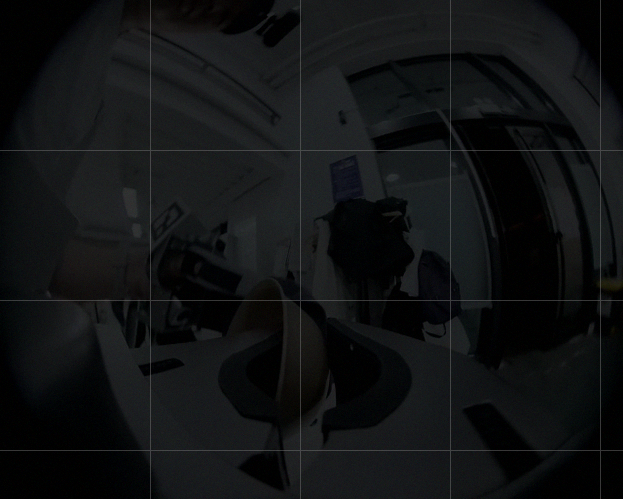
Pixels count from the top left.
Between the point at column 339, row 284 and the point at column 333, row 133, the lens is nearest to the point at column 339, row 284.
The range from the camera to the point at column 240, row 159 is 144 cm.
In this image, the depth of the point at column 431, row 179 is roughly 121 cm.
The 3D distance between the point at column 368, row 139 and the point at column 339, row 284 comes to 137 cm.
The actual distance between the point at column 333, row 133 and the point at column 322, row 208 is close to 92 cm.
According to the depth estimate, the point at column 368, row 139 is 120 cm from the camera.
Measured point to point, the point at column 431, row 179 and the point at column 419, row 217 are 45 cm apart.
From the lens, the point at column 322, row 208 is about 137 cm away.
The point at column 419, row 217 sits 126 cm from the camera.
